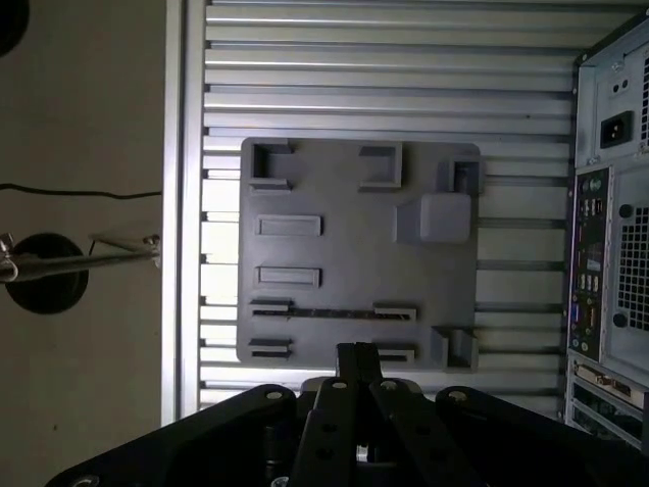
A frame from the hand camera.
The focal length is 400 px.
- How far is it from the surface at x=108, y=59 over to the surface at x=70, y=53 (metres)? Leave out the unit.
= 0.112
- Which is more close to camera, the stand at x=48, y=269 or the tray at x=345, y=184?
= tray
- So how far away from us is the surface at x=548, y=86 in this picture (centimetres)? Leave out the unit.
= 36.8
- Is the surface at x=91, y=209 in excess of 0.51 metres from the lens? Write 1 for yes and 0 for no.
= 1
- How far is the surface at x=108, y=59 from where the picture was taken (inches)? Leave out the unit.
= 45.2
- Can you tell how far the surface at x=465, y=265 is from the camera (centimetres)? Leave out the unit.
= 36.7
